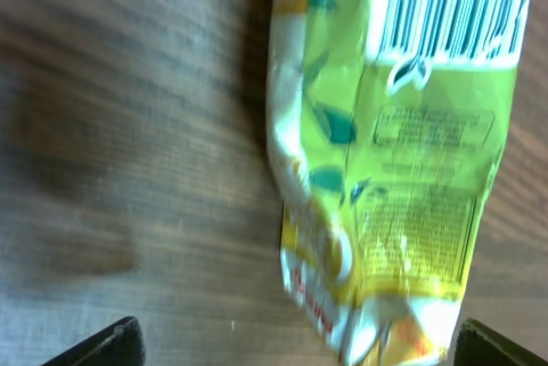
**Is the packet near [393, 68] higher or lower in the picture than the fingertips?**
higher

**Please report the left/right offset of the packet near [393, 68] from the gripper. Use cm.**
2.1 right

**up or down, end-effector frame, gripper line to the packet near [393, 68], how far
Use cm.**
6.4 up

